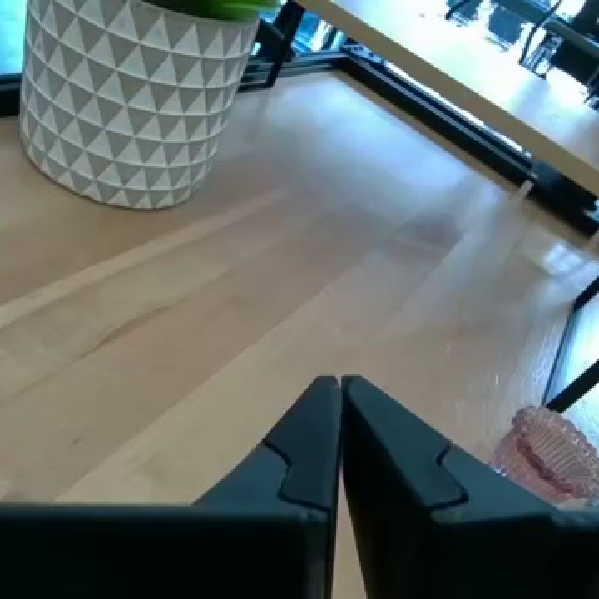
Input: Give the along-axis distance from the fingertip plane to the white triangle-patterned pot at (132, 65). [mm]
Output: 212
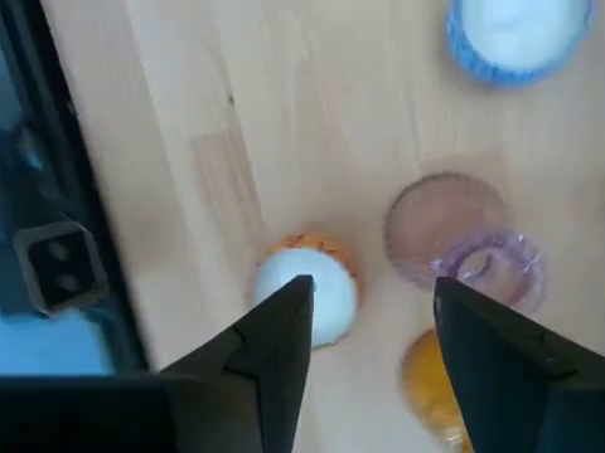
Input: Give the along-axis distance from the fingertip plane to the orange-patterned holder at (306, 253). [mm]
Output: 94
